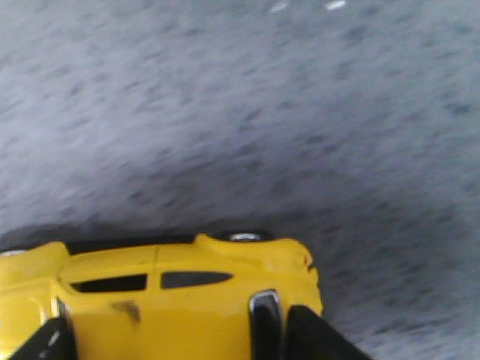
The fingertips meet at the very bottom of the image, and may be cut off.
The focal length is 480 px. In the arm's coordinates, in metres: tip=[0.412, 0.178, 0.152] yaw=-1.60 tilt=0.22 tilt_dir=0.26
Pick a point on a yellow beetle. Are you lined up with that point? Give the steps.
Yellow beetle: at (178, 323)
Spot straight below the gripper: (186, 348)
Error right in the image ≈ -0.001 m
Error up in the image ≈ 0.009 m
Image right, in the arm's axes = (cos(yaw), sin(yaw)) = (cos(-1.60), sin(-1.60)) = (-0.029, -1.000)
Image up, in the arm's axes = (-sin(yaw), cos(yaw)) = (1.000, -0.029)
Move = error right × image right + error up × image up = -0.001 × (-0.029, -1.000) + 0.009 × (1.000, -0.029) = (0.009, 0.001) m
New position = tip + move = (0.412, 0.178) + (0.009, 0.001) = (0.421, 0.179) m
Distance to move = √(0.009² + 0.001²) = 0.009 m
Lined up (within 0.02 m)? 0.009 < 0.02, so yes
